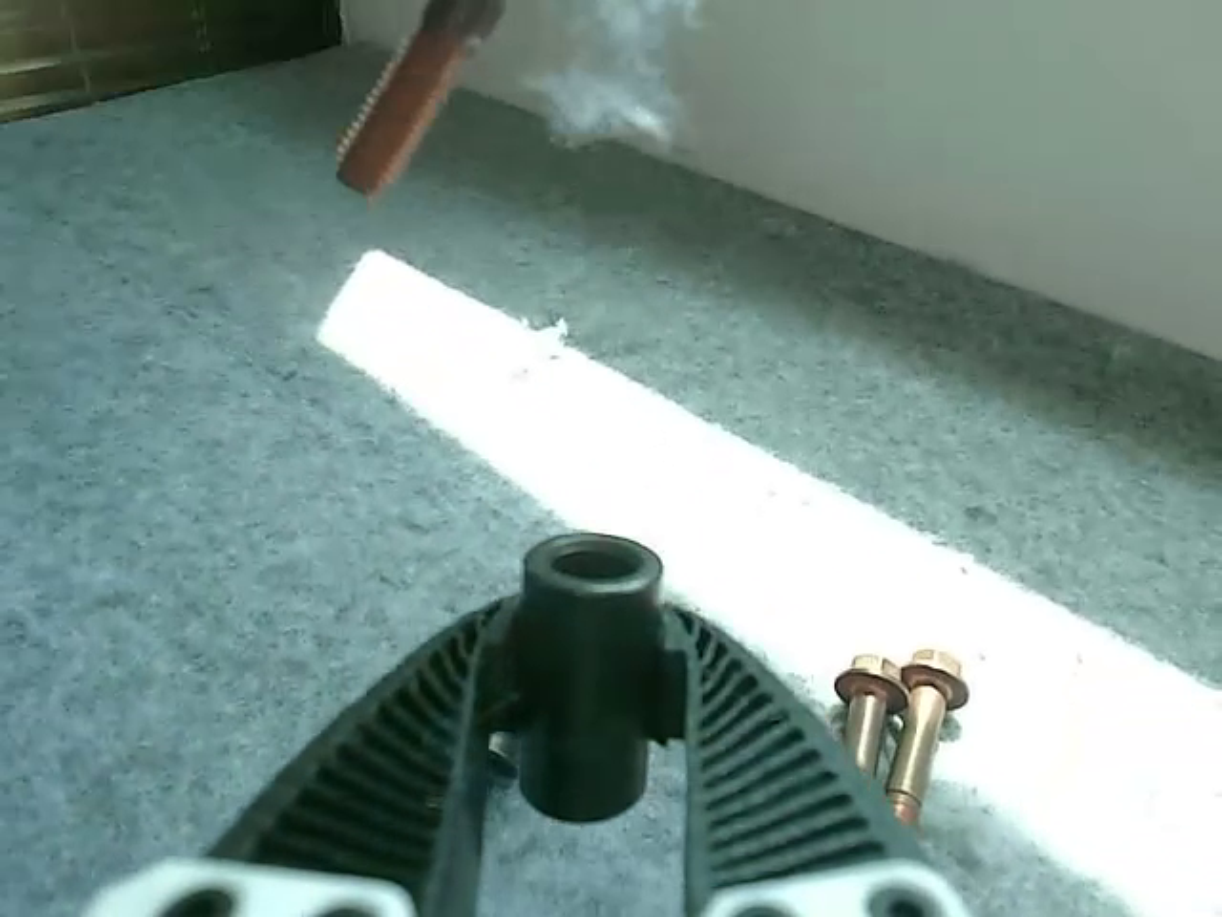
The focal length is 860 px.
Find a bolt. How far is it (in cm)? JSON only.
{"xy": [936, 682], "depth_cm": 24.2}
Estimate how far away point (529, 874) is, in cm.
21.0
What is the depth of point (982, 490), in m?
0.323
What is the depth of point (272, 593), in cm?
27.1
